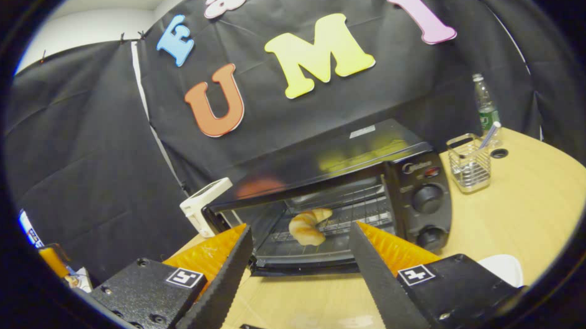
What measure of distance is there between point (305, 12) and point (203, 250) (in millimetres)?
872

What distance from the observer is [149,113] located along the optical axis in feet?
2.999

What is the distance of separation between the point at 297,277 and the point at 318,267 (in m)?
0.046

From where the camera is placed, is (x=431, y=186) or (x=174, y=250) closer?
(x=431, y=186)

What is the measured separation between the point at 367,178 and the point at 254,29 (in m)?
0.818

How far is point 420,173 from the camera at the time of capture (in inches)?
6.73

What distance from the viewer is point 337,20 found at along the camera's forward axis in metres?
0.541

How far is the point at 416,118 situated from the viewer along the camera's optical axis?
564 millimetres

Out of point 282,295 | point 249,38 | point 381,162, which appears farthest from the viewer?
point 249,38

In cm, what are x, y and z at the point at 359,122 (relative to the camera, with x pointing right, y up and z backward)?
(22.4, 15.6, -63.0)

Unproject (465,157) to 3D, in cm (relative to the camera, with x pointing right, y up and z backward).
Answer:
(33.4, 0.7, -27.9)

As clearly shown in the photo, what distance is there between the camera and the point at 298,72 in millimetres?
646

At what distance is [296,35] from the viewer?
60.7cm

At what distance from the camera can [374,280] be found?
8.6cm

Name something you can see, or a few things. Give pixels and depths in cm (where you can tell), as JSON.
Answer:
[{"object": "croissant", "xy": [307, 225], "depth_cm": 33.8}, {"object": "wire holder", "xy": [467, 166]}, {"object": "wire rack", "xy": [352, 219]}, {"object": "bottle", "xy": [483, 105]}, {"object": "electric oven", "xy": [413, 194], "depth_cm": 18.2}]

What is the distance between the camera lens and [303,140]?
70.7 centimetres

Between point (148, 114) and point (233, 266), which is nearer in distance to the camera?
point (233, 266)

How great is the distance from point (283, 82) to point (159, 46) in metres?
0.892
